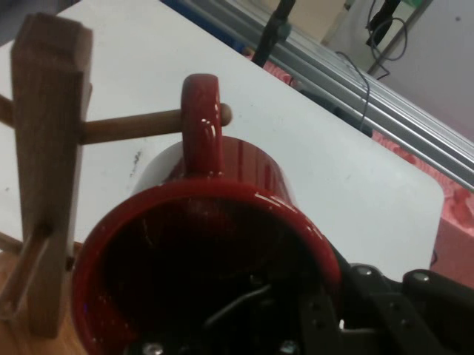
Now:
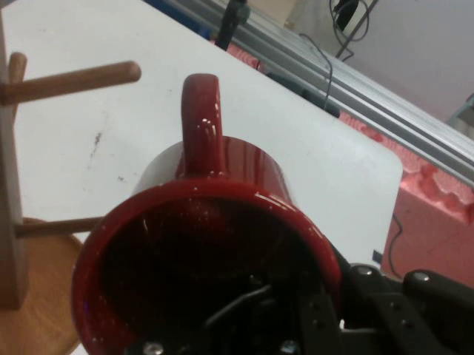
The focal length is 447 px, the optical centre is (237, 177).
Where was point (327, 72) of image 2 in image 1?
[364, 91]
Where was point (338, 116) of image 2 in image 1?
[370, 136]
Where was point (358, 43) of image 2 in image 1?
[395, 62]
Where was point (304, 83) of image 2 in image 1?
[339, 102]
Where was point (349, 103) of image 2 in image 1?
[385, 125]
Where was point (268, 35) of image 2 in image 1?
[305, 52]
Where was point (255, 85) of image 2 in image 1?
[293, 105]
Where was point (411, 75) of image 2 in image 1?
[448, 97]
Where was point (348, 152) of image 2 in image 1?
[388, 178]
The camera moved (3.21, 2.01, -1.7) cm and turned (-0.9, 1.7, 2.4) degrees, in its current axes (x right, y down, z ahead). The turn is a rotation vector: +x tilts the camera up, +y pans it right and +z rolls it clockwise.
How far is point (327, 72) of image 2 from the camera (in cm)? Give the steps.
Match in image 1: (364, 91)
Lens distortion: small
With the camera's turn undone = (364, 91) rotated by (0.9, -1.7, -2.4) degrees = (346, 79)
Shift in x = 346 - 327 = 19 px
Pixels from centre = 346 - 237 = 109 px
Depth = (focal length * move right - pixels from centre * move ahead) / shift = (447 * 3.21 - 109 * (-1.7)) / 19 = (1434.87 - (-185.3)) / 19 = 1620.17 / 19 = 85.3 cm
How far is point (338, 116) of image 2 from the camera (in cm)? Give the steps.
Match in image 1: (370, 136)
Lens distortion: small
With the camera's turn undone = (370, 136) rotated by (0.9, -1.7, -2.4) degrees = (354, 124)
Shift in x = 354 - 338 = 16 px
Pixels from centre = 354 - 237 = 117 px
Depth = (focal length * move right - pixels from centre * move ahead) / shift = (447 * 3.21 - 117 * (-1.7)) / 16 = (1434.87 - (-198.9)) / 16 = 1633.77 / 16 = 102.1 cm
